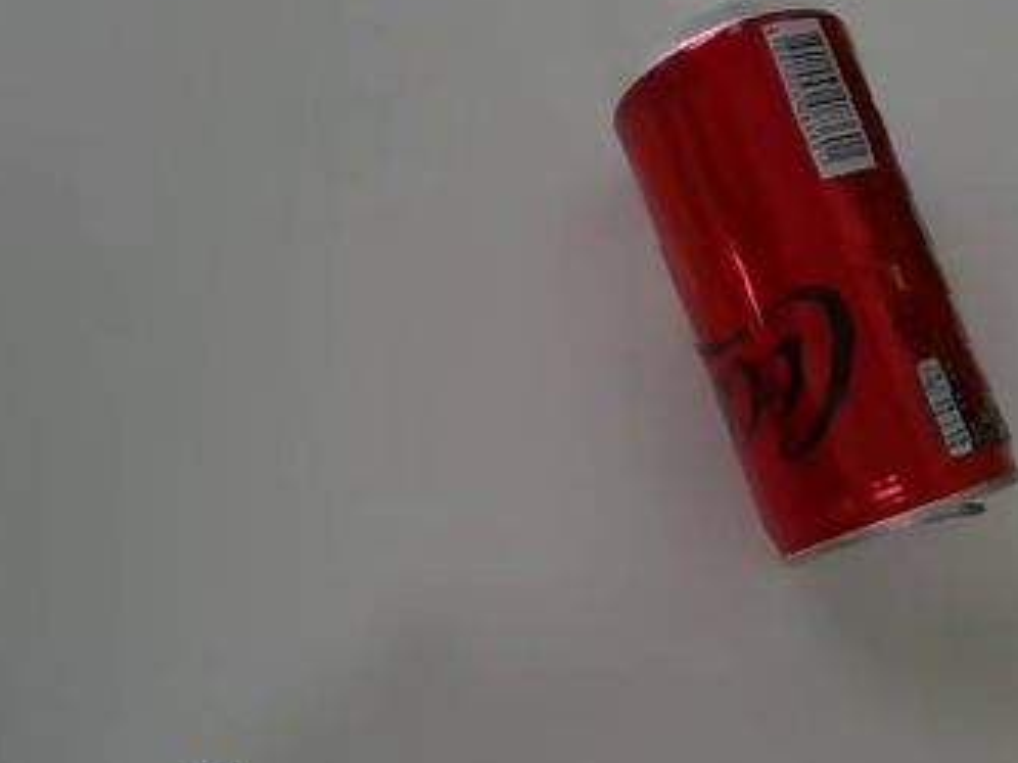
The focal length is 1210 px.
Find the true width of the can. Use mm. 49
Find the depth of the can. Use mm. 223
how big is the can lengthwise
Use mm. 101
